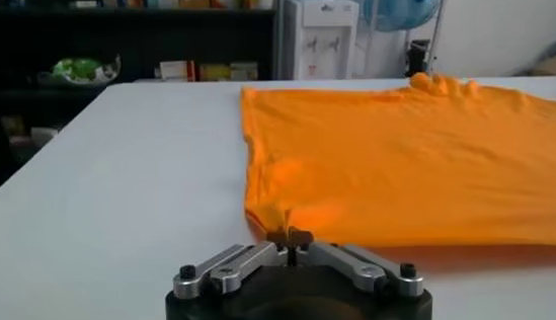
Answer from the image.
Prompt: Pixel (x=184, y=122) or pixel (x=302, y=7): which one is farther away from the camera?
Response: Pixel (x=302, y=7)

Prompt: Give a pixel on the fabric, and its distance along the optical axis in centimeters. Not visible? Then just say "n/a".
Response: (x=410, y=160), 40 centimeters

